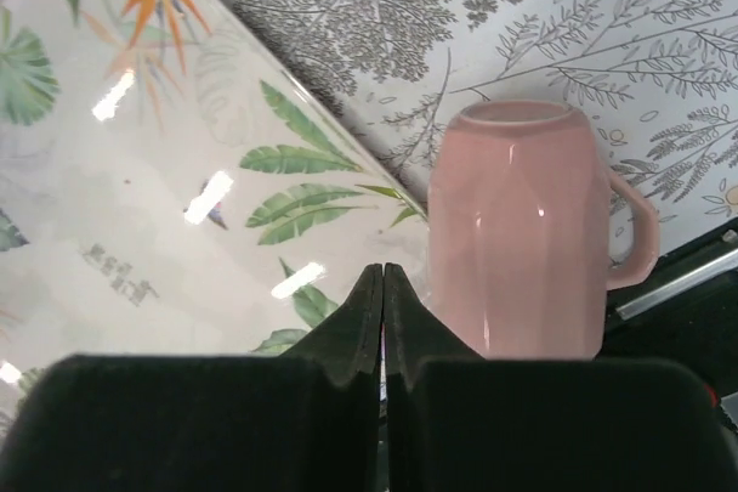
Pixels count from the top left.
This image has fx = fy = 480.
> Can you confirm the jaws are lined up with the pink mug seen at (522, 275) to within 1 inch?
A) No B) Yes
A) No
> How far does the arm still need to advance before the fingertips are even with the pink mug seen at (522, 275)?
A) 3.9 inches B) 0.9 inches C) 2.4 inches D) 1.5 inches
B) 0.9 inches
